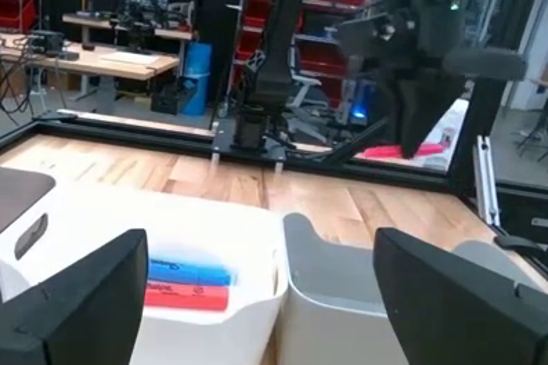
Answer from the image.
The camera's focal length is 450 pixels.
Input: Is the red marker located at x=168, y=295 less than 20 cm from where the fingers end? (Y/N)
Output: N
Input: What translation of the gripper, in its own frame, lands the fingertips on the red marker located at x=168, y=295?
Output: left 6.0 cm, then down 17.1 cm, then forward 22.6 cm
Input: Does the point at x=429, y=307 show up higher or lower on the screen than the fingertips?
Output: lower
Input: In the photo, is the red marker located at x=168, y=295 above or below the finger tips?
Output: below
